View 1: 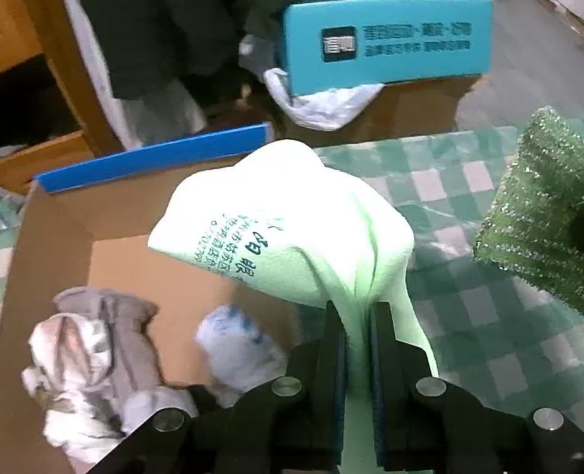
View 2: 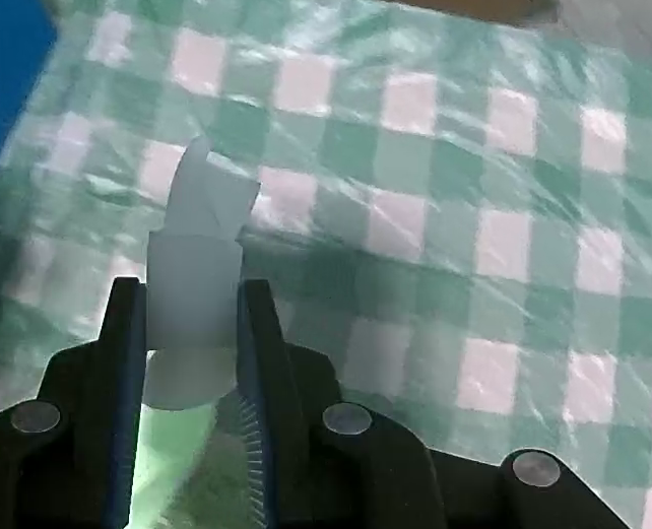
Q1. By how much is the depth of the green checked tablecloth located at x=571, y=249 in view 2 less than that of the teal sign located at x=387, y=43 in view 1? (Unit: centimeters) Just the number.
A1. 16.9

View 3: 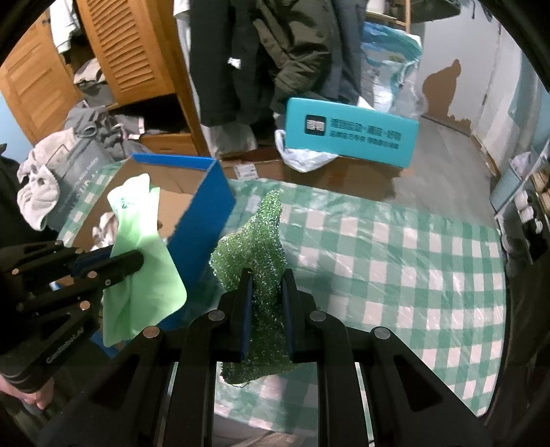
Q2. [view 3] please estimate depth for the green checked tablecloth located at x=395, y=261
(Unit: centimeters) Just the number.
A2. 30.3

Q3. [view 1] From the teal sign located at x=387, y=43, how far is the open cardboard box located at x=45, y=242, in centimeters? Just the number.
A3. 50.5

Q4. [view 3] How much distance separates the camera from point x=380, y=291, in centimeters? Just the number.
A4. 28.6

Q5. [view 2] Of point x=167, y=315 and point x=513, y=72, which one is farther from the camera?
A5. point x=513, y=72

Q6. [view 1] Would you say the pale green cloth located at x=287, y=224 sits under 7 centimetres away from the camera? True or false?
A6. false

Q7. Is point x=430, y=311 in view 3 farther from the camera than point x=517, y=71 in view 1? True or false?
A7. false

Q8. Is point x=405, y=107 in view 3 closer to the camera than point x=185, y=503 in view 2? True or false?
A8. false

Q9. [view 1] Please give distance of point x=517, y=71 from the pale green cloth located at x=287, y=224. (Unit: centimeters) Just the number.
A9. 130.3

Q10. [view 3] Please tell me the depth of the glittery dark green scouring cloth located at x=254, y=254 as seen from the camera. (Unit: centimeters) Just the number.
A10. 12.1

